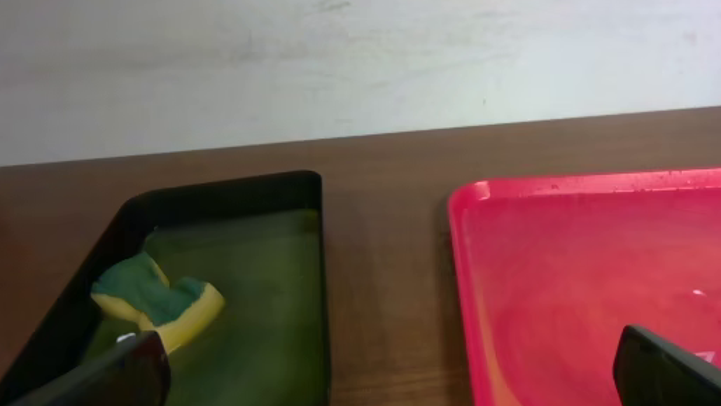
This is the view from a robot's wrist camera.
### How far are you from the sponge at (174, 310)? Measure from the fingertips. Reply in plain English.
Around 26.9 centimeters to the sponge at (174, 310).

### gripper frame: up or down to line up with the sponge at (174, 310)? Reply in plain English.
Move down.

